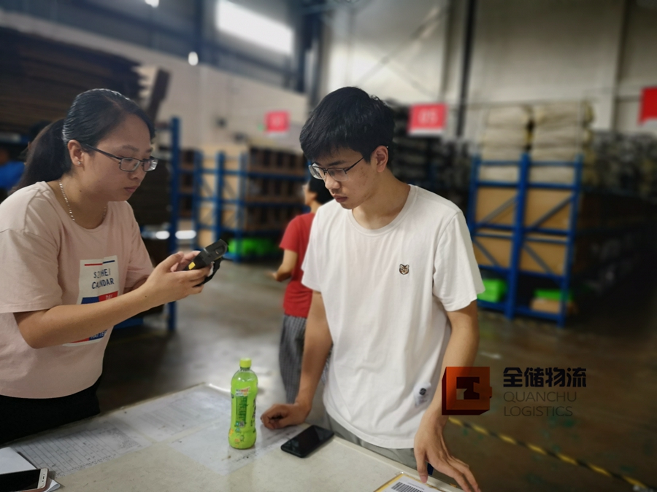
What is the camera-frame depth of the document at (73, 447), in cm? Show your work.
Edges: (15, 448), (148, 441)
Real size across the view: about 32.1 cm
Size in the image = sqrt((148 - 15)^2 + (448 - 441)^2) = 133 px
Focal length: about 510 px
Distance from the camera = focal length * real size / size in the image = 510 * 32.1 / 133 = 123.1 cm
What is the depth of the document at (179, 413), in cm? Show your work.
Edges: (128, 425), (229, 395)
Real size across the view: about 30.3 cm
Size in the image = sqrt((229 - 128)^2 + (425 - 395)^2) = 105 px
Distance from the camera = focal length * real size / size in the image = 510 * 30.3 / 105 = 147.2 cm
